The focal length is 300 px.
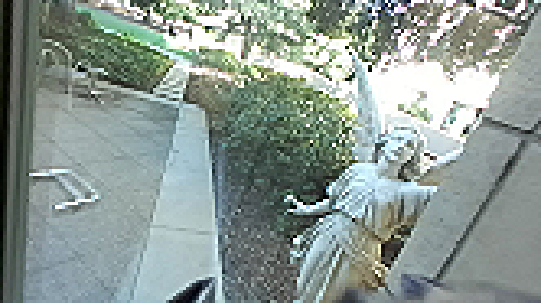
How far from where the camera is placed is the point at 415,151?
89.9 centimetres

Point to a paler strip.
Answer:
[167,203]

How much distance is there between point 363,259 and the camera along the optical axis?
1.022m

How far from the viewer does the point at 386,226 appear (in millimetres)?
957

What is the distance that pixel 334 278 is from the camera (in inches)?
40.80

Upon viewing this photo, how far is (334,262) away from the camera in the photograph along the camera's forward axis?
40.17 inches

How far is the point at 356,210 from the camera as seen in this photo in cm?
95.9

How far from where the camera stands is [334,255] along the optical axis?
3.314 feet
